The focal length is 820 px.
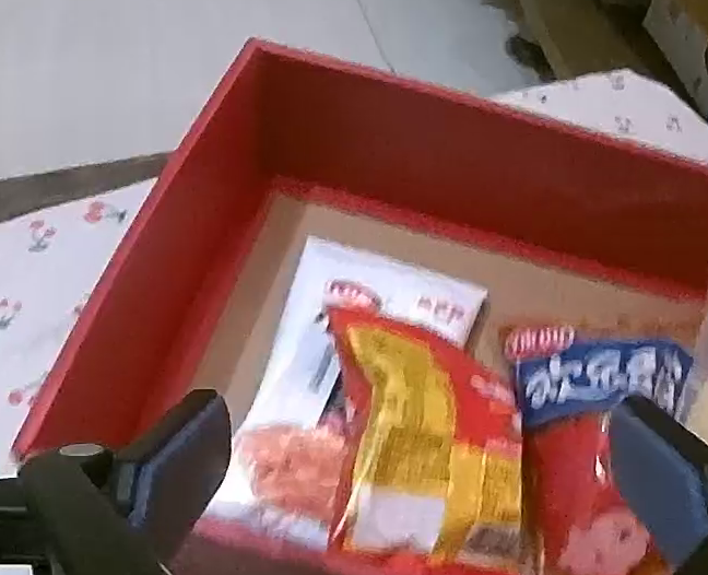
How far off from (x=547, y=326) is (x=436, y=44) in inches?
26.65

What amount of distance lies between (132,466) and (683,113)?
1.339ft

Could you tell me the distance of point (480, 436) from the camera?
0.255 meters

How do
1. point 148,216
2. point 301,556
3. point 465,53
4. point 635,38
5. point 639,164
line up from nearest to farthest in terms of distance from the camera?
point 301,556 < point 148,216 < point 639,164 < point 635,38 < point 465,53

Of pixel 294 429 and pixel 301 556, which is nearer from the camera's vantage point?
pixel 301 556

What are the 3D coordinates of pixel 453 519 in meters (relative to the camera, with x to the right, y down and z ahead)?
(0.029, 0.071, 0.239)

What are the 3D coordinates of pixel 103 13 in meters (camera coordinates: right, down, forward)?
(-0.304, -0.319, 0.903)

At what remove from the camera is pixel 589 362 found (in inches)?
11.36

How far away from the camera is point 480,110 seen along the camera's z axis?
0.997 ft

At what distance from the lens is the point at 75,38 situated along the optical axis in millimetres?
871

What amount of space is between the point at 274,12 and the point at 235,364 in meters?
0.723

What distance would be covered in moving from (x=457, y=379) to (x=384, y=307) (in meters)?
0.048

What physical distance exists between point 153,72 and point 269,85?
0.574 m

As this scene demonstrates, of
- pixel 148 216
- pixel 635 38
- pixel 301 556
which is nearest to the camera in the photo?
pixel 301 556

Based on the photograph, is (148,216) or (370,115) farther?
(370,115)

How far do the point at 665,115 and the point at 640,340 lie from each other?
7.48 inches

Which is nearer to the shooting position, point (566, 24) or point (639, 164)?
point (639, 164)

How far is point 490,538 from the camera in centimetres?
24.5

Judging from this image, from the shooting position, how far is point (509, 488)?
25.3cm

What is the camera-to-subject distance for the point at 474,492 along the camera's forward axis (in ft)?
0.807

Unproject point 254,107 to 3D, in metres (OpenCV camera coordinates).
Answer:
(-0.040, -0.071, 0.317)

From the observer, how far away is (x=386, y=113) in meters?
0.316

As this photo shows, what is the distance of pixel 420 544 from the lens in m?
0.233
